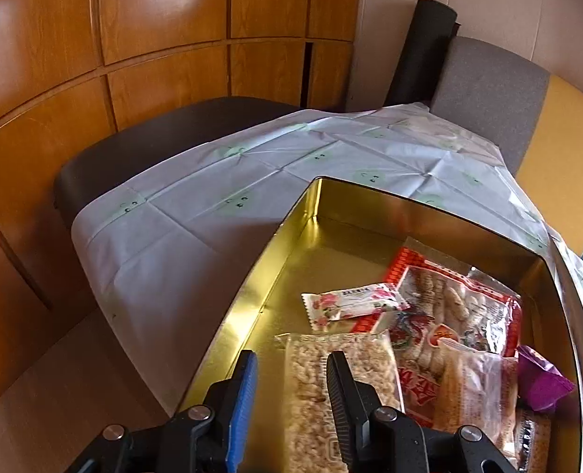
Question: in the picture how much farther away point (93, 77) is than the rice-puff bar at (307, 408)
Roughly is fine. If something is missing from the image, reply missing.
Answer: About 0.32 meters further away.

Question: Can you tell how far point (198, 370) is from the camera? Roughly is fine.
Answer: Somewhere near 0.13 meters.

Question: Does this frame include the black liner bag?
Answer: no

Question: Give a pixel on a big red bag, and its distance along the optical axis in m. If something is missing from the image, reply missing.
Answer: (447, 302), 0.22 meters

